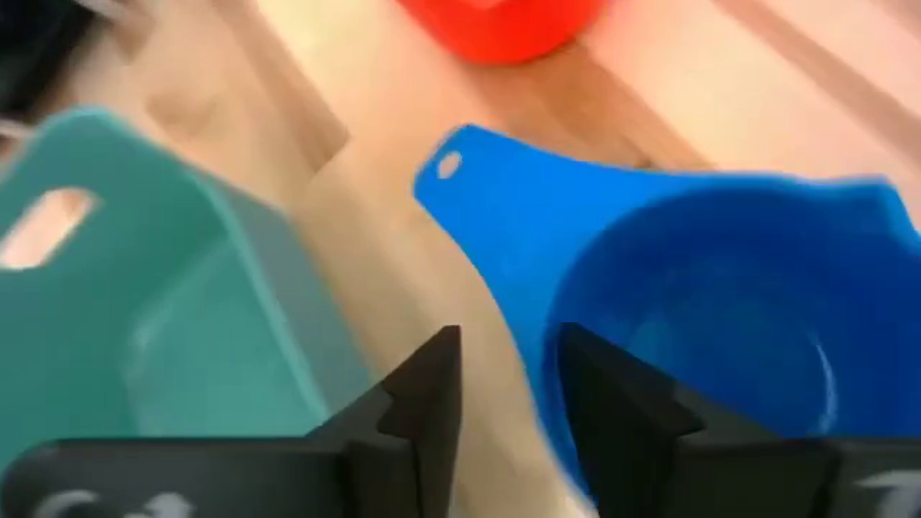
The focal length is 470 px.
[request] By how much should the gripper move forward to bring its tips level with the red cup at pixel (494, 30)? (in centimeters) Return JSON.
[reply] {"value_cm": 6.8}
